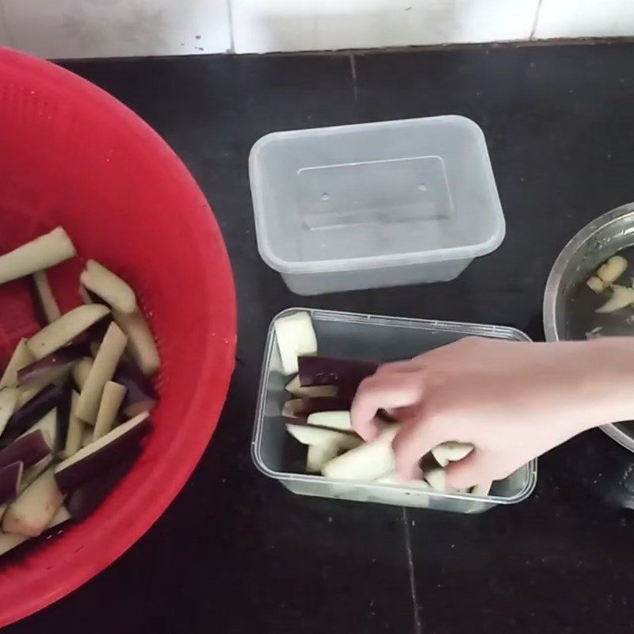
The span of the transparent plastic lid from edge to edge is 10.3 cm.
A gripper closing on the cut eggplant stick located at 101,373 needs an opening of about 1.5 cm.
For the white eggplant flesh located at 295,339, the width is 2.7 cm.
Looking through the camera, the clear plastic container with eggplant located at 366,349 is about 88.2 cm away.
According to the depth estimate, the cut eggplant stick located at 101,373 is 80.7 cm from the camera.
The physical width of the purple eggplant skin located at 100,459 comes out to 1.8 cm.
